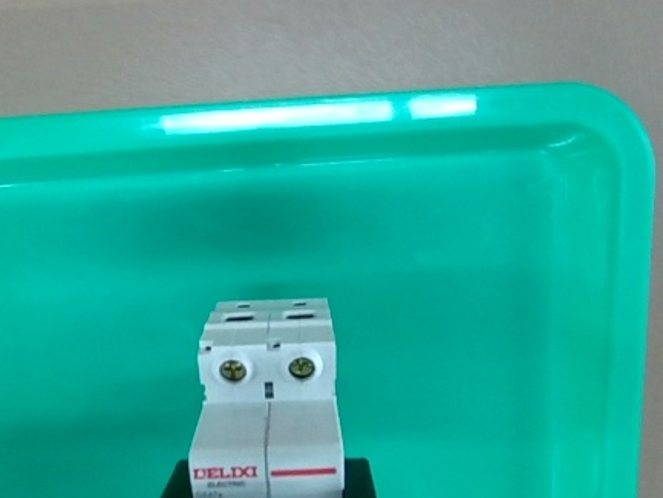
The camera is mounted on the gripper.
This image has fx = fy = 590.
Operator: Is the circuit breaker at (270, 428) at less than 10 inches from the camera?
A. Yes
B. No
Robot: A
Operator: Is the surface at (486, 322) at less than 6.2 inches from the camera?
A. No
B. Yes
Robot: A
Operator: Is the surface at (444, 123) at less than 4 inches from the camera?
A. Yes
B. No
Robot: B
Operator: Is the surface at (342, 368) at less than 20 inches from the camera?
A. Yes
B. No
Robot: A
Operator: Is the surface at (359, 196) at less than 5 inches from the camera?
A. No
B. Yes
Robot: A
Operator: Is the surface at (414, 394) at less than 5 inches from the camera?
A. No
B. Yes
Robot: A
